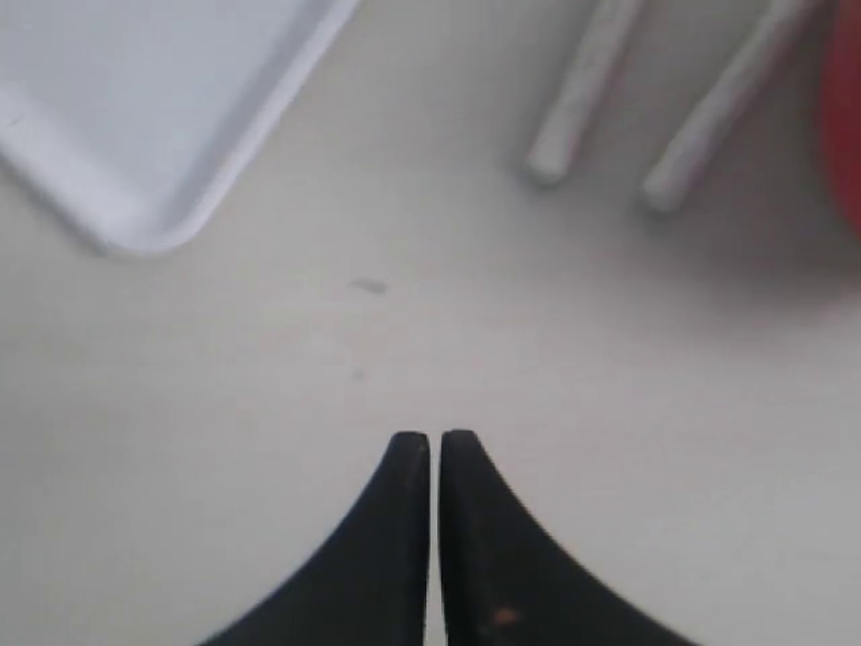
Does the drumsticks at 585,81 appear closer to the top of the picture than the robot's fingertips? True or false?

true

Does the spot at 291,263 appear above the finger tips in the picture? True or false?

true

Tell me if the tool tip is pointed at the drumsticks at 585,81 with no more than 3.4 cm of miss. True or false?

false

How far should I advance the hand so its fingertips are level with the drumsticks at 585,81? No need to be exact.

5 in

